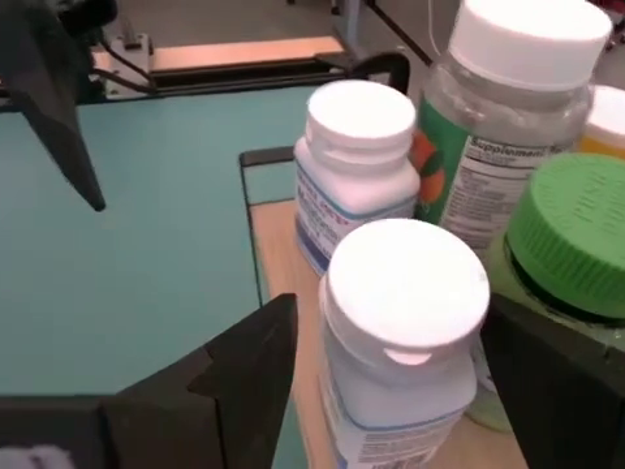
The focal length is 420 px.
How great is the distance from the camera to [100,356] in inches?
13.03

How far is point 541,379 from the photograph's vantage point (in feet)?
0.241

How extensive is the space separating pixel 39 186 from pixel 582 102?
48.9cm

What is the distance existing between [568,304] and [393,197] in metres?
0.074

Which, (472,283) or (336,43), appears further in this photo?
(336,43)

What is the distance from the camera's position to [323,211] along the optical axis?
0.167m

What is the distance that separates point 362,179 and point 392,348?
8.0 centimetres

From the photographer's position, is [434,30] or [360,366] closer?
[360,366]

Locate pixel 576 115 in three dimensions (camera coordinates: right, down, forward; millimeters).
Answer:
(92, -42, 140)

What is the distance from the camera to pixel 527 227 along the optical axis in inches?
3.90

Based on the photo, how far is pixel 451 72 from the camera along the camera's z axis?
0.476 ft

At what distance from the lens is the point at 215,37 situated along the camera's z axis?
104.57 inches

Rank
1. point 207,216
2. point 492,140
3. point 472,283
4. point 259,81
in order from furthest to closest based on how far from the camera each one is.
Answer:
point 259,81 > point 207,216 > point 492,140 > point 472,283

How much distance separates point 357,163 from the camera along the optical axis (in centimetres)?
14.9

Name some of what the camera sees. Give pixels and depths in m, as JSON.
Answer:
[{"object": "green-capped bottle", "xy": [606, 248], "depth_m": 0.089}, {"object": "green-and-orange label", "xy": [445, 153], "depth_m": 0.154}]

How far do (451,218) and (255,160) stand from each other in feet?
0.327

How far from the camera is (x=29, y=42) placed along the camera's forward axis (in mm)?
168

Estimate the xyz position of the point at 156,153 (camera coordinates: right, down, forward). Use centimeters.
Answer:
(-17.6, -9.3, 49.6)
